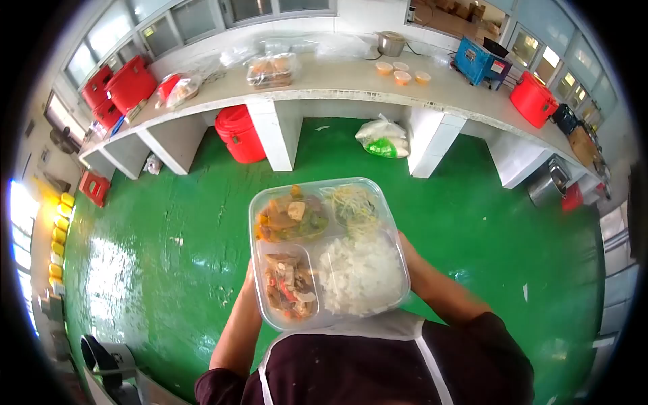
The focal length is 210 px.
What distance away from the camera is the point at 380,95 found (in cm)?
91.8

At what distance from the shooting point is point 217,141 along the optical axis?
1.869 metres

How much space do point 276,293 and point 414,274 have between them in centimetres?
23.0

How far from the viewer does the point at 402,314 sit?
275 millimetres

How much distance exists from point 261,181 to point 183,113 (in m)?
0.853

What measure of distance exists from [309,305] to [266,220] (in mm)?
149

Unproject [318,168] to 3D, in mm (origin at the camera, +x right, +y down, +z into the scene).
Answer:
(-85, -336, 1611)

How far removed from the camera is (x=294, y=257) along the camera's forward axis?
31.5cm

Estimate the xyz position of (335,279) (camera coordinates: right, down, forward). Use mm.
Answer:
(9, 97, 286)

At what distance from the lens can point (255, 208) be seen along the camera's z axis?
331 mm

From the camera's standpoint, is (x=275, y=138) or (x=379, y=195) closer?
(x=379, y=195)

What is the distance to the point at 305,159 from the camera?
1.689 m

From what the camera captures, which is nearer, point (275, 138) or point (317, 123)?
point (275, 138)

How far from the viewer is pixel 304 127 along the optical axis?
6.140 ft

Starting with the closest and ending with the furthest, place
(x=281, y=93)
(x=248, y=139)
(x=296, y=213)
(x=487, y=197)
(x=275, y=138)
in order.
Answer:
(x=296, y=213), (x=281, y=93), (x=275, y=138), (x=248, y=139), (x=487, y=197)

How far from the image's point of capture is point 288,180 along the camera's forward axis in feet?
5.154

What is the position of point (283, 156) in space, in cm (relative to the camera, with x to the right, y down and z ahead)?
(-31.9, -38.4, 139.8)

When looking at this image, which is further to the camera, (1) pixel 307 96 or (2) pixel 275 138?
(2) pixel 275 138

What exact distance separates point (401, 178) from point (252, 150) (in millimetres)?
1228

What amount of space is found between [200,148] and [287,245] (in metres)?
2.153

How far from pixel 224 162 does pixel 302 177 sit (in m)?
0.810

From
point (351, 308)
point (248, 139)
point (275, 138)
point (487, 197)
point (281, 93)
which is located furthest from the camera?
point (487, 197)

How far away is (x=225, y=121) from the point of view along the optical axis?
4.355 ft
